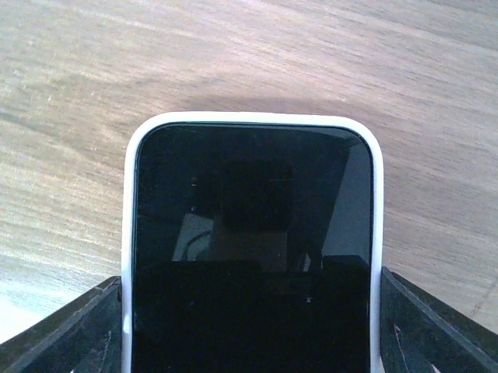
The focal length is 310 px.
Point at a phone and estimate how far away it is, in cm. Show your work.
Pixel: (253, 209)
Opposite edges: (123, 242), (381, 242)
Size in the image = 381 - 123 = 258 px
True size ~ 7.4 cm
Depth = focal length * true size / size in the image = 310 * 7.4 / 258 = 8.9 cm
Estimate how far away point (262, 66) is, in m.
0.100
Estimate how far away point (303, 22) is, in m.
0.101
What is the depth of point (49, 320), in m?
0.064
